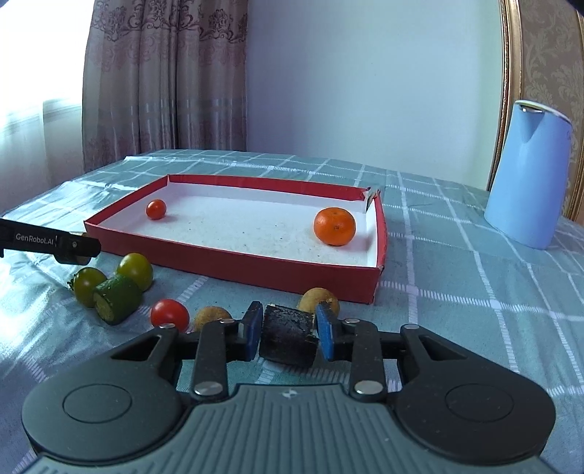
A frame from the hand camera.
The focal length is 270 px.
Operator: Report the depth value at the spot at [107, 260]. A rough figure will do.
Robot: 10 inches
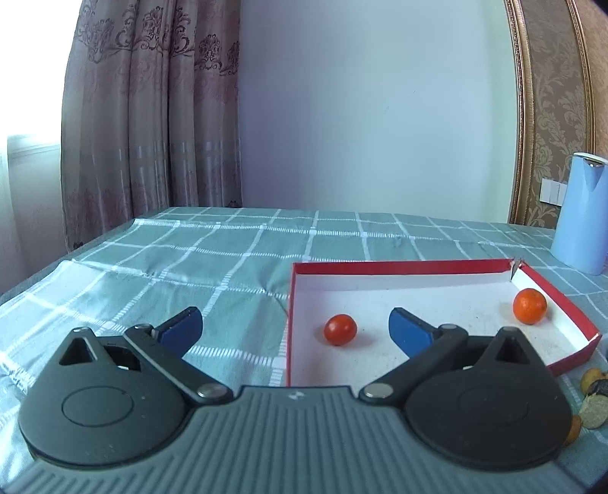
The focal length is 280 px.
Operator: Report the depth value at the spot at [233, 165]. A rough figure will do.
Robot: 52 inches
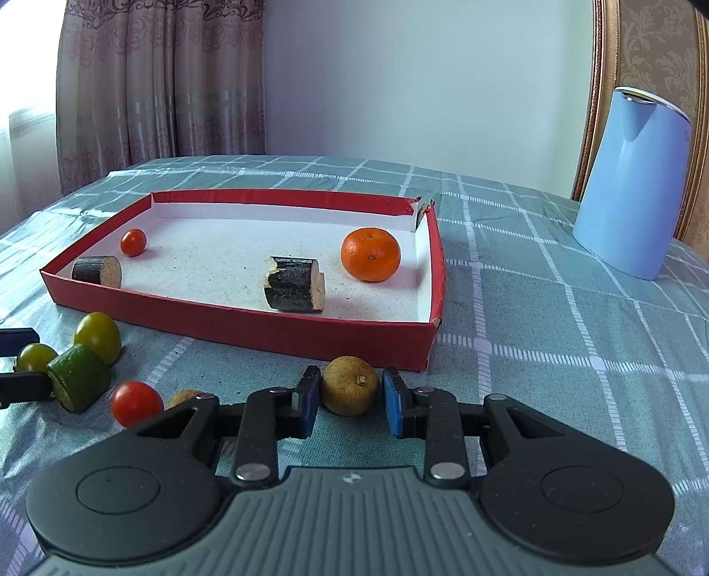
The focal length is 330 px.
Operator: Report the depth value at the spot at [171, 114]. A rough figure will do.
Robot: 35 inches
